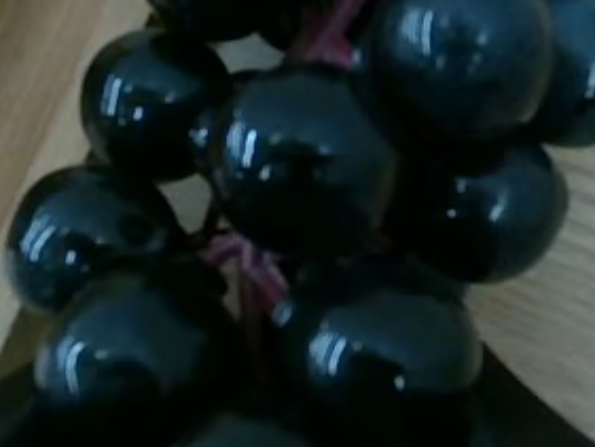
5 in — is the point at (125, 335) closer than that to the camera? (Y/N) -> Y
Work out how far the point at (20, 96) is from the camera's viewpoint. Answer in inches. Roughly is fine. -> Seen from the camera, the point at (20, 96) lies at a depth of 6 in.
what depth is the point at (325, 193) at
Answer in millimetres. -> Looking through the camera, the point at (325, 193) is about 86 mm away.
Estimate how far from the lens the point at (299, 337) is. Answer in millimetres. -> Along the camera's viewing axis, the point at (299, 337) is 92 mm out.
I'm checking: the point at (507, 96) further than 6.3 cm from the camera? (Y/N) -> Y
